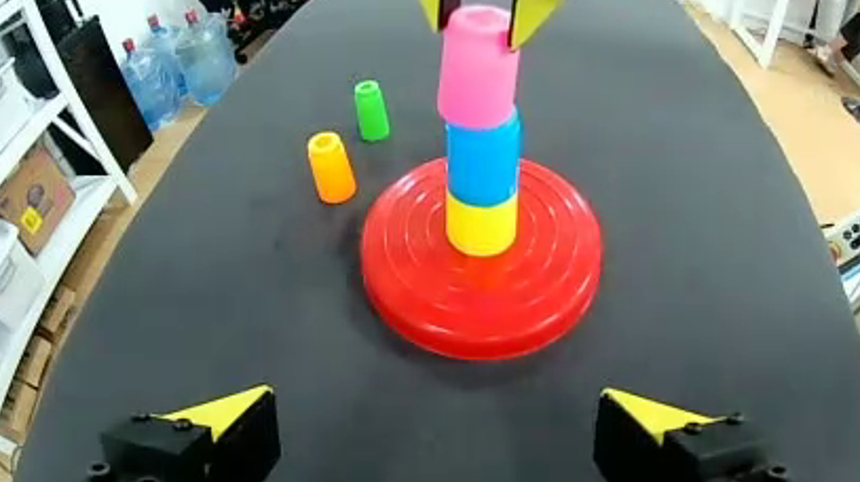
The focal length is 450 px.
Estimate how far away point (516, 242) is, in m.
0.30
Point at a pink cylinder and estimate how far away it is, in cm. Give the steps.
Location: (478, 81)
Edges: (442, 64), (516, 71)
Size in pixels = √((516 - 442)² + (71 - 64)²) = 74 px
True size ≈ 3.6 cm
Distance = focal length × true size / size in pixels = 450 × 3.6 / 74 = 21.9 cm
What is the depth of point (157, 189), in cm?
40.4
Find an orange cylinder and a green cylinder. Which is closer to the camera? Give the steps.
Orange cylinder: pixel (326, 155), depth ≈ 33.6 cm
Green cylinder: pixel (375, 127), depth ≈ 40.8 cm
Comparison: 33.6 < 40.8
Answer: orange cylinder
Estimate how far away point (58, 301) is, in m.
1.09
